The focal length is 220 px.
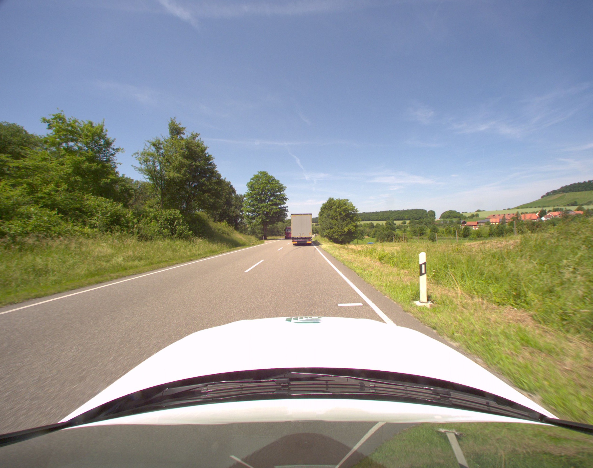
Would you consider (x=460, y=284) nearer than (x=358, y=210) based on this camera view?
Yes

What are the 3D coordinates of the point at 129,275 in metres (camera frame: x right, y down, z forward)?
(-6.46, 1.61, 8.39)

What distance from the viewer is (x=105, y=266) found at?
32.4 ft

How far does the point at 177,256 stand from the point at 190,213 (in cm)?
1708

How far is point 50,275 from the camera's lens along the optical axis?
8.33 metres

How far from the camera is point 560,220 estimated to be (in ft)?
25.1

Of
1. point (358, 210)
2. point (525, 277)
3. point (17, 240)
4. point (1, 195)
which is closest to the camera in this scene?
point (525, 277)

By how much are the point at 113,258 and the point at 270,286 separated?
9.76 meters

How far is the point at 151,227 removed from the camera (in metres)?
20.3

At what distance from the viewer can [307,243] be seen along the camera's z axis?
27.0m

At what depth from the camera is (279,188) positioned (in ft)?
197

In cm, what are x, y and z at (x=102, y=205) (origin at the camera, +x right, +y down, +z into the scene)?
(-1403, -188, 1572)

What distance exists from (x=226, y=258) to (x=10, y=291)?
842 cm

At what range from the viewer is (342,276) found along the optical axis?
25.2 ft

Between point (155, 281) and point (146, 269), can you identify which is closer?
point (155, 281)

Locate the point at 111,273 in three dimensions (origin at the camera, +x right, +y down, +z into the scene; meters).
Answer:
(-8.18, 1.74, 9.62)

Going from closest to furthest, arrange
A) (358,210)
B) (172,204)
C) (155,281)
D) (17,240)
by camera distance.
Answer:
(155,281), (17,240), (172,204), (358,210)

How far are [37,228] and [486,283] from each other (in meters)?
18.0

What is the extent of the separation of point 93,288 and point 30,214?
9.51 metres

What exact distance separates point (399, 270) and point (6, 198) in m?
19.0

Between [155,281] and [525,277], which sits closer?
[525,277]

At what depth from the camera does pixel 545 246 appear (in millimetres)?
5835

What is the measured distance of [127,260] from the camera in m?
11.2
